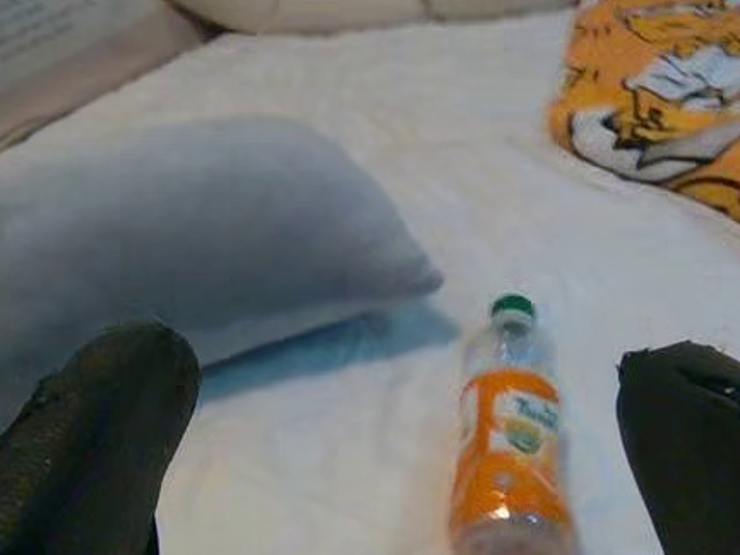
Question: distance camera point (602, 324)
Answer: 0.47 m

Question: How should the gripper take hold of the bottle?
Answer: It should close gently around the sides of the bottle's body, avoiding excessive force that could crush it.

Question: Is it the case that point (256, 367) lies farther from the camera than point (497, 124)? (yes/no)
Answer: no

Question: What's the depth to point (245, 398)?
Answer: 0.45 m

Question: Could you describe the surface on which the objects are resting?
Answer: The objects are resting on a pale, whitish surface that appears to be covered with fabric.

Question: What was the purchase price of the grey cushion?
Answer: That cannot be determined from the photo.

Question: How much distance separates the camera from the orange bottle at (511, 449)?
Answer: 0.33 m

